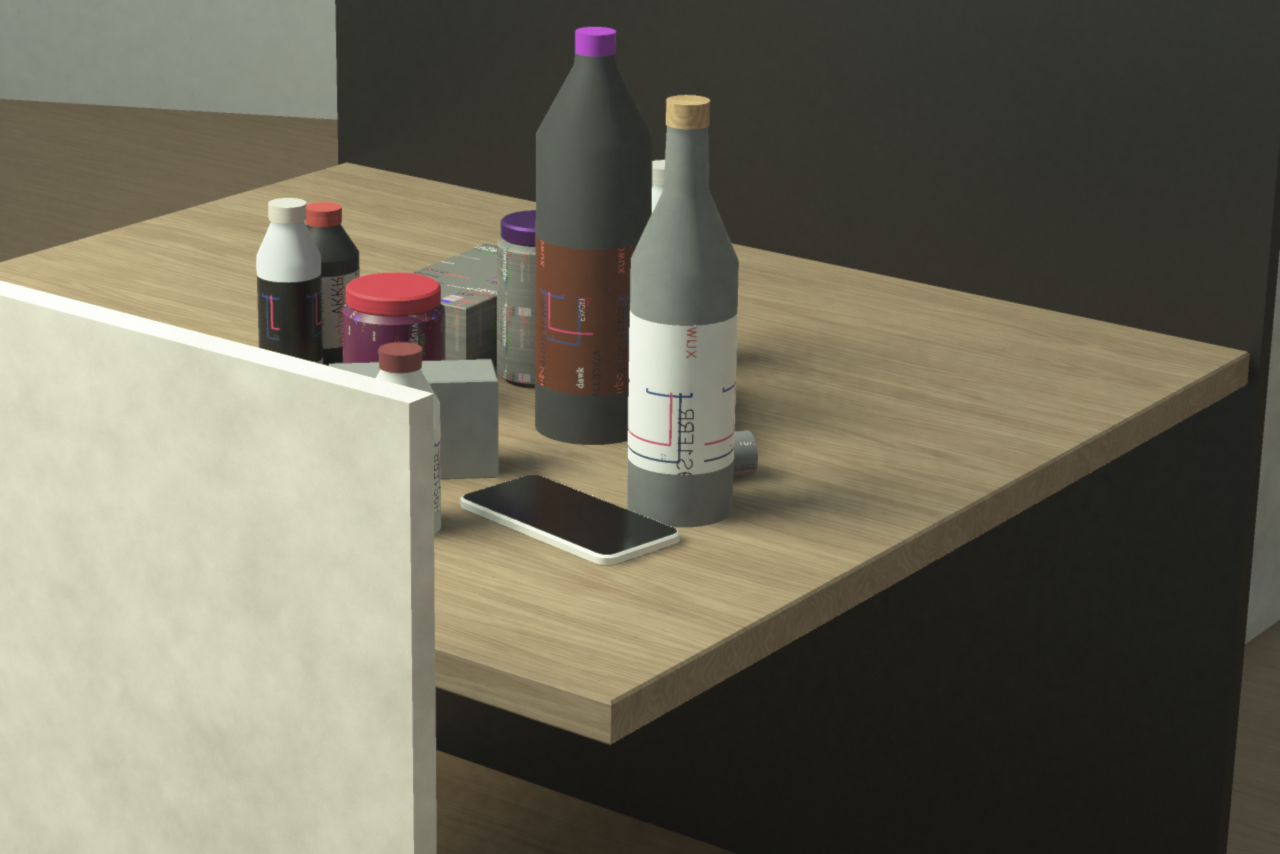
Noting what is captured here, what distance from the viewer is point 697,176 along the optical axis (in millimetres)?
2087

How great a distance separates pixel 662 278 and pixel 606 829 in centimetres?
112.5

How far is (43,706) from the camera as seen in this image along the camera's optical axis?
73.83 inches

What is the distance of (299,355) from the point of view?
2.427m

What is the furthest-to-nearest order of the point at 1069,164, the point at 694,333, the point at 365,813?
the point at 1069,164 → the point at 694,333 → the point at 365,813

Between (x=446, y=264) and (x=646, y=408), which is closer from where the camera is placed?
(x=646, y=408)

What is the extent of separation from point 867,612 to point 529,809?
47.6 cm

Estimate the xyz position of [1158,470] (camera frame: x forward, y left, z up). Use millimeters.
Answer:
(2636, -452, -38)

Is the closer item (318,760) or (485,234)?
(318,760)

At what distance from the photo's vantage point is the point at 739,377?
8.098 feet

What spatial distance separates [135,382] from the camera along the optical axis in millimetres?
1747

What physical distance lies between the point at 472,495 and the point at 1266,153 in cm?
76.4

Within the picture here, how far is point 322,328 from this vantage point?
2470mm

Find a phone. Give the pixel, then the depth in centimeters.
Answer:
(570, 520), 213.3 centimeters

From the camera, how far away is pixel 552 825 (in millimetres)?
3095

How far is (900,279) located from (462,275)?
44.5 cm

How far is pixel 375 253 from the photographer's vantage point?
9.176 feet

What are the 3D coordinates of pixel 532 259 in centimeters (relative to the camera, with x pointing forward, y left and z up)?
(239.1, 8.5, 13.3)
